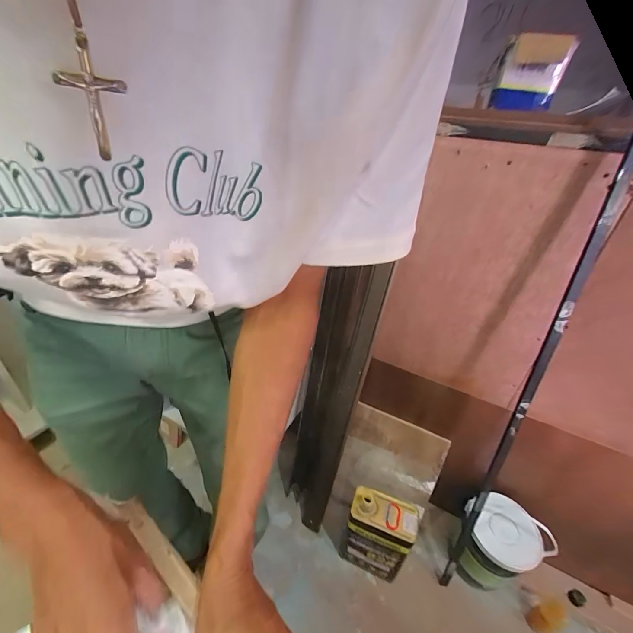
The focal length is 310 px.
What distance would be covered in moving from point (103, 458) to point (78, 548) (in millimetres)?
277

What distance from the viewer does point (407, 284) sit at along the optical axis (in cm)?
77.9

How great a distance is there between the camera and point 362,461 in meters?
1.06

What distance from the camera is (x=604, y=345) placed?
1.634ft

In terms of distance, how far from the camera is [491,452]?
82.1 cm

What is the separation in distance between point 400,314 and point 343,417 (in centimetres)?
32.7

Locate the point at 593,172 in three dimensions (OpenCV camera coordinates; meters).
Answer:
(0.424, -0.221, 0.468)

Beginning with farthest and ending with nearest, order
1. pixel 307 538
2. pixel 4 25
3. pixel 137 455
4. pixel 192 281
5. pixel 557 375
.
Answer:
pixel 307 538
pixel 557 375
pixel 137 455
pixel 192 281
pixel 4 25

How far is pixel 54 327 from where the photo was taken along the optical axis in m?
0.38

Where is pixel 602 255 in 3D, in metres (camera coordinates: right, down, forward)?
(0.463, -0.098, 0.494)

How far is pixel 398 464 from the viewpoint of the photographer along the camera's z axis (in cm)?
101.0

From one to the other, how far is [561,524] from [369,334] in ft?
3.69

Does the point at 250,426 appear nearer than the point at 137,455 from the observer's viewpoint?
Yes

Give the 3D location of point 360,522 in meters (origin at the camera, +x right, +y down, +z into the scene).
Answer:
(0.118, 0.548, 0.813)

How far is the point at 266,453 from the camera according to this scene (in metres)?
0.28

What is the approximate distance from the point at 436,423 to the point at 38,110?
106.1 centimetres

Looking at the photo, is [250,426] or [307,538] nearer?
[250,426]

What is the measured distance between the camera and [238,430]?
282 mm

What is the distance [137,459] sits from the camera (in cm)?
50.7

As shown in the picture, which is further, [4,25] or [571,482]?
[571,482]

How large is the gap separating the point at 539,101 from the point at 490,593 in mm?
1308

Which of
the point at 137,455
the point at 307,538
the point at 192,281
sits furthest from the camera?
the point at 307,538
